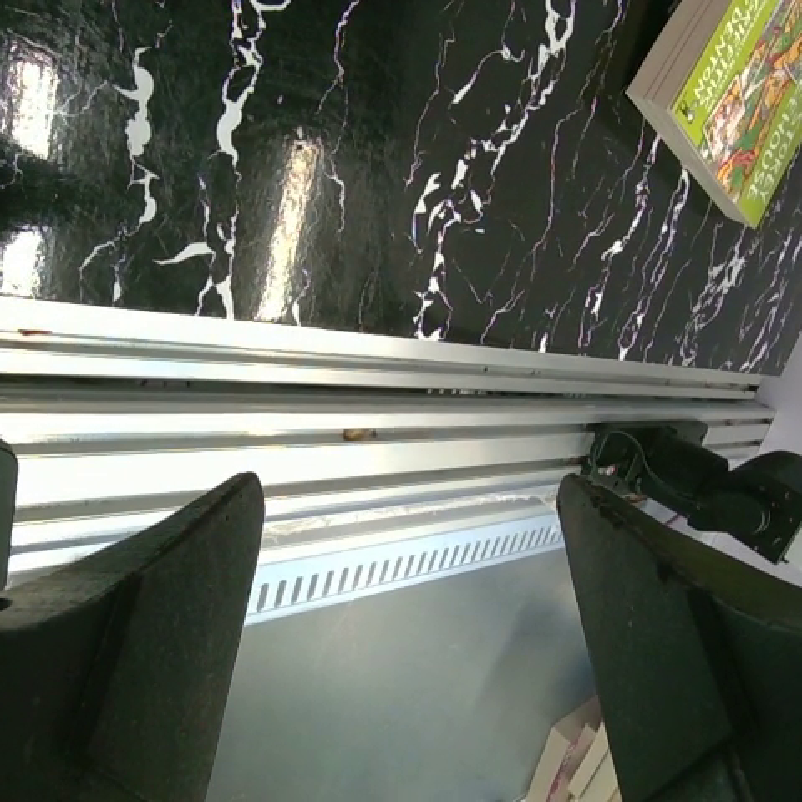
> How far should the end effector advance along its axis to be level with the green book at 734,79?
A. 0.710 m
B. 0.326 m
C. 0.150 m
B. 0.326 m
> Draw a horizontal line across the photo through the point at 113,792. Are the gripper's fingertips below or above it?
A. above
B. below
A. above
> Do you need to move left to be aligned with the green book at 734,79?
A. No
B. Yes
A. No
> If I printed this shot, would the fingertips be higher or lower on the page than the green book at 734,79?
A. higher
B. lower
B. lower
